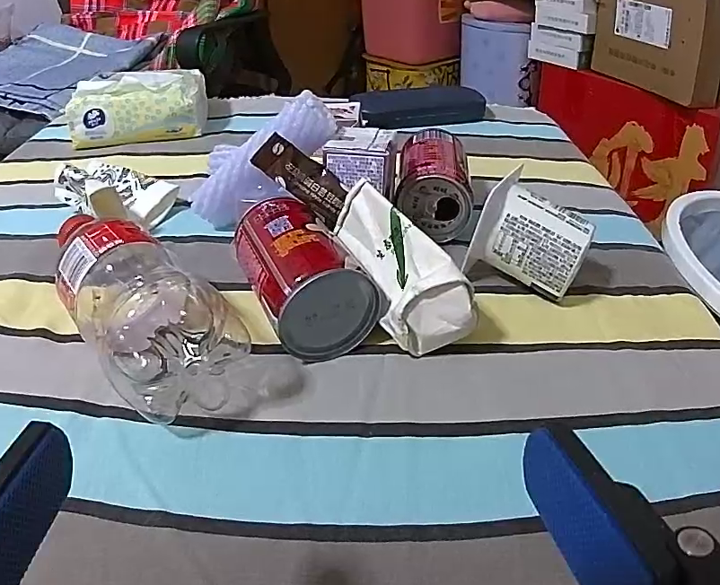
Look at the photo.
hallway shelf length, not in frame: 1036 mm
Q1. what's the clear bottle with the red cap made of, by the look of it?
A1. clear plastic

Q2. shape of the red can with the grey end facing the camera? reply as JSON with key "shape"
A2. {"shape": "cylinder"}

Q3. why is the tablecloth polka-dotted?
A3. it's striped, not polka-dotted

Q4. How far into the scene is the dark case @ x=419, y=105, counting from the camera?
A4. About 51.1 cm

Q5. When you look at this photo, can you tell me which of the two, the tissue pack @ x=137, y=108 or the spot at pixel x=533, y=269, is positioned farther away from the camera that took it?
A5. The tissue pack @ x=137, y=108

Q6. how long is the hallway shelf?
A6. 1036 mm

